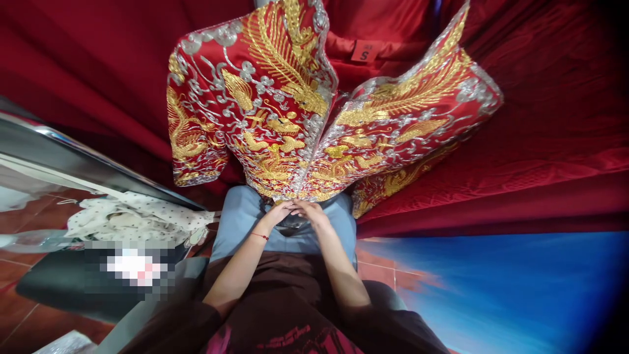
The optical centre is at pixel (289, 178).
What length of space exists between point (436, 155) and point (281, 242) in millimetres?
447

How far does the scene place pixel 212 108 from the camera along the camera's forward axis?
223 millimetres

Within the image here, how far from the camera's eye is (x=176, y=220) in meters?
0.401

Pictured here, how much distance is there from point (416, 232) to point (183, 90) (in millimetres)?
571

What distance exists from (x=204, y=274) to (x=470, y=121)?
0.628 metres

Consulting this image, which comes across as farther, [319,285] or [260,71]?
[319,285]

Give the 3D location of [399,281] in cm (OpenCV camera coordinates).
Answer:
(63.8, 79.5, 89.6)

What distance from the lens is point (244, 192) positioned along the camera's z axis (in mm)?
561

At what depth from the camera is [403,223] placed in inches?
13.39

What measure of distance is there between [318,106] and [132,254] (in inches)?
28.10

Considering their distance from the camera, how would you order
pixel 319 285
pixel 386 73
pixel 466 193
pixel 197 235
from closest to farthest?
pixel 386 73 → pixel 466 193 → pixel 319 285 → pixel 197 235

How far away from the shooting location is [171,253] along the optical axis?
1.634ft

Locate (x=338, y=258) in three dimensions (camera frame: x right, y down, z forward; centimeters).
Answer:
(10.8, 23.3, 33.6)

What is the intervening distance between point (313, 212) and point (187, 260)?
35.7cm

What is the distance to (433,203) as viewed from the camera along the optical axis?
0.827ft

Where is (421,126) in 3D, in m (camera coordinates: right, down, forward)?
(0.169, -0.086, 0.197)

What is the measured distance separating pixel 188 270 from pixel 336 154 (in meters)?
0.498

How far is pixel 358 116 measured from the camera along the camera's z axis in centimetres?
18.9

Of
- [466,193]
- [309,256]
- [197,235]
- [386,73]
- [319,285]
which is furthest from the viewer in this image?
[197,235]

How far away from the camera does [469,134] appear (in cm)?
22.9

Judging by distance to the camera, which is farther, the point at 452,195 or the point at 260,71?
the point at 452,195

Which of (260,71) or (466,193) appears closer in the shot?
(260,71)

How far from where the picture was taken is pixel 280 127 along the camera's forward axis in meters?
0.234
